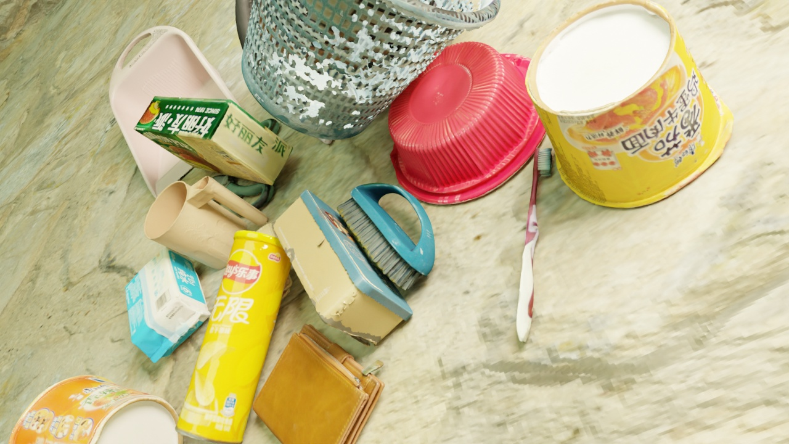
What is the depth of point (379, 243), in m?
0.542
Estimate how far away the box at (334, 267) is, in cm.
56.2
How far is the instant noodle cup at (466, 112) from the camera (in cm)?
58.8
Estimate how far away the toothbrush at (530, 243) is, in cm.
49.0
